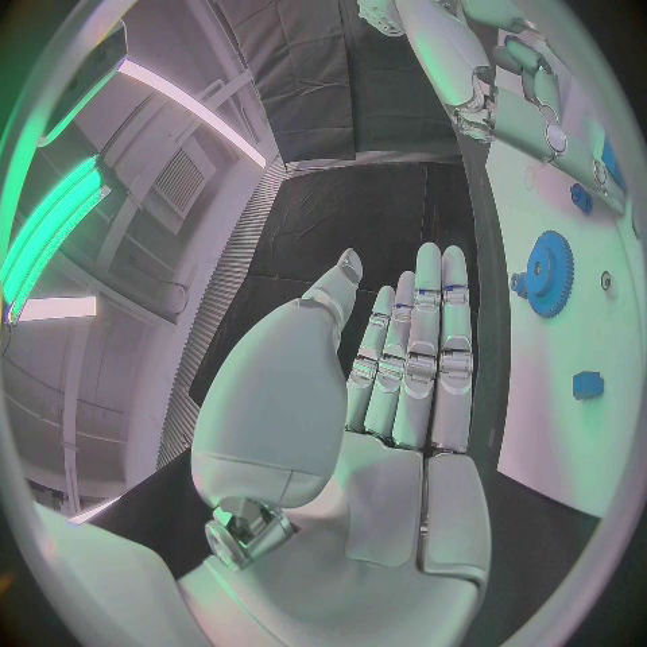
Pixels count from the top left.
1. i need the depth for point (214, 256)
Approx. 158.4 centimetres.
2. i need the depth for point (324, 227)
Approx. 100.7 centimetres.
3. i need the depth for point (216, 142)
Approx. 155.0 centimetres.
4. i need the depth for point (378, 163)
Approx. 101.1 centimetres.
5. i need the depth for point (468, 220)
Approx. 65.3 centimetres.
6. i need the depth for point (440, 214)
Approx. 72.2 centimetres.
